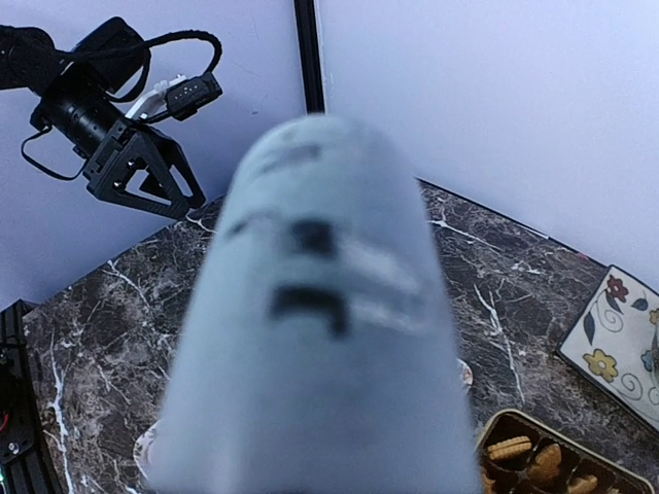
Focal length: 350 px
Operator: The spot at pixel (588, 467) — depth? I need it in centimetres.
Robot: I'd say 19.0 cm.
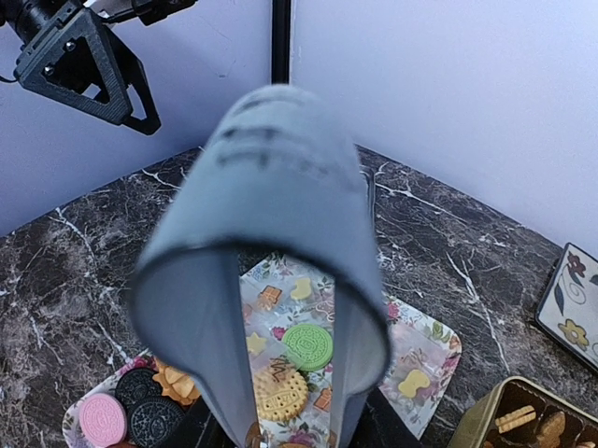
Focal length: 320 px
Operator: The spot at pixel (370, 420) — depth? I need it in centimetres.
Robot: I'd say 6.7 cm.
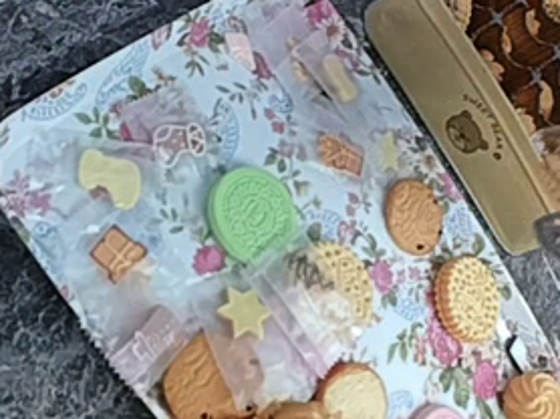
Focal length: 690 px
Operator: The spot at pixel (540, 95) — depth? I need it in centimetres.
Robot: I'd say 40.6 cm.
